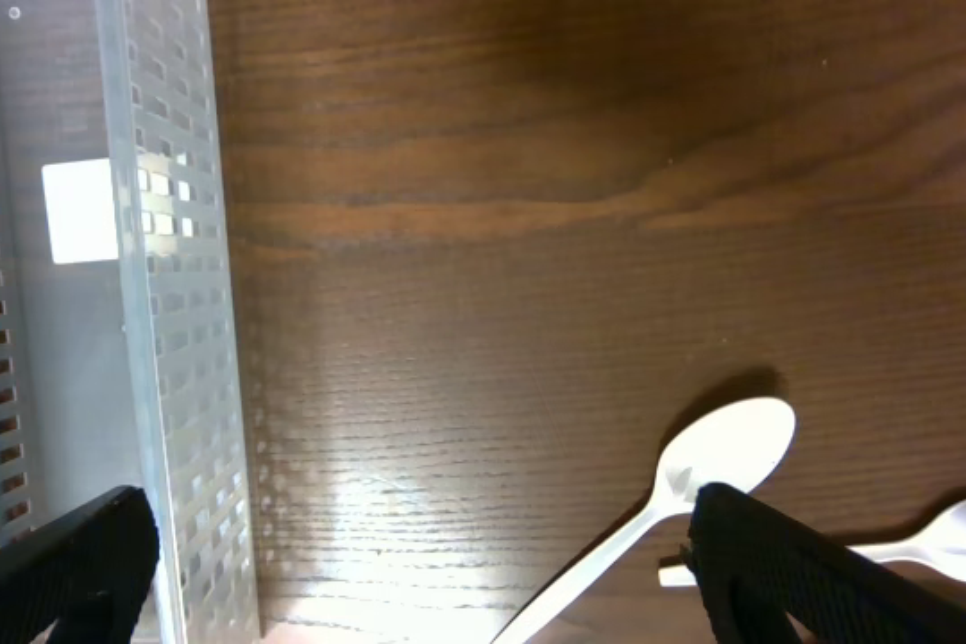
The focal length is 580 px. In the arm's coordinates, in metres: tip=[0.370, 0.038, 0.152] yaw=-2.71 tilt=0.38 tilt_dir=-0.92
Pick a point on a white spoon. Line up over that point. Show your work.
White spoon: at (728, 449)
Going straight down, the gripper lands at: (445, 375)
Offset right in the picture ~ 0.118 m
Offset up in the picture ~ -0.027 m
Picture right, in the arm's axes = (cos(yaw), sin(yaw)) = (cos(-2.71), sin(-2.71)) = (-0.908, -0.418)
Picture up, in the arm's axes = (-sin(yaw), cos(yaw)) = (0.418, -0.908)
Move = offset right * picture right + offset up * picture up = 0.118 * (-0.908, -0.418) + (-0.027) * (0.418, -0.908) = (-0.118, -0.025) m
Target = tip + move = (0.370, 0.038) + (-0.118, -0.025) = (0.252, 0.013) m
Length of the move = sqrt((-0.118)**2 + (-0.025)**2) = 0.121 m
Lined up already (within 0.02 m)? 0.121 >= 0.02, so no
